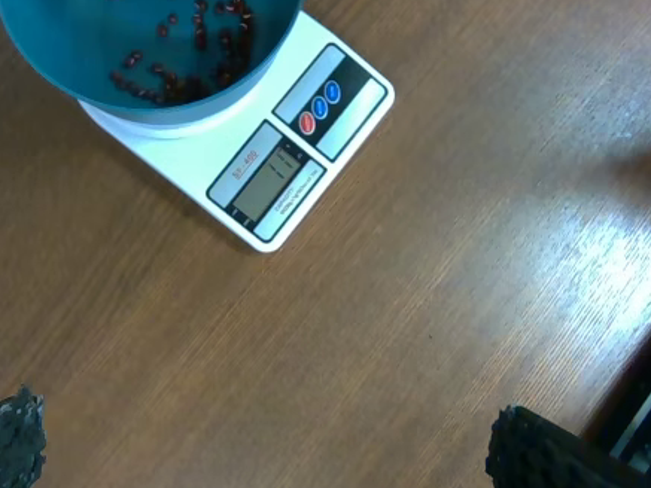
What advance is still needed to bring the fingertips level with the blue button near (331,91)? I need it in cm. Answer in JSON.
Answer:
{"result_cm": 28.4}
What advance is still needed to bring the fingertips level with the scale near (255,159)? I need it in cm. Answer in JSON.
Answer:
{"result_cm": 25.6}
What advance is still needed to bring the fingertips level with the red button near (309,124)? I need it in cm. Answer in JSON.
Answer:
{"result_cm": 27.2}
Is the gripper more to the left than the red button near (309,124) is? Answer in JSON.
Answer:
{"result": true}
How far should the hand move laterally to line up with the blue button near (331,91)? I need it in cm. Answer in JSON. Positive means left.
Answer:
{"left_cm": -4.0}
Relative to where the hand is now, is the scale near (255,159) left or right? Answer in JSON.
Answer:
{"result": "left"}
